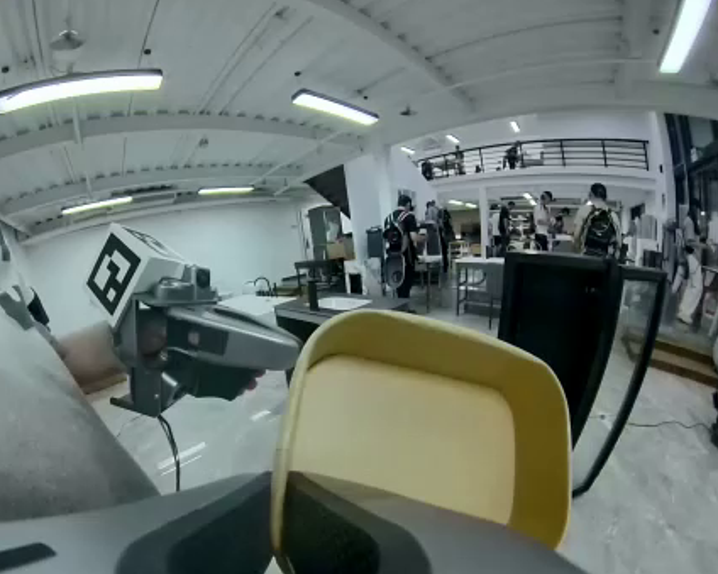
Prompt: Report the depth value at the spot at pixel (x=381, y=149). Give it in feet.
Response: 14.4 ft

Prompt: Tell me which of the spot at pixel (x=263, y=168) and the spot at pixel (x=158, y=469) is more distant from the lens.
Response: the spot at pixel (x=263, y=168)

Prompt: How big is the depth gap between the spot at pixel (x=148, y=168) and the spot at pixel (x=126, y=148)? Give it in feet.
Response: 2.7 ft

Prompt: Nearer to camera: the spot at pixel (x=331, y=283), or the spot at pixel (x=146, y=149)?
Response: the spot at pixel (x=146, y=149)

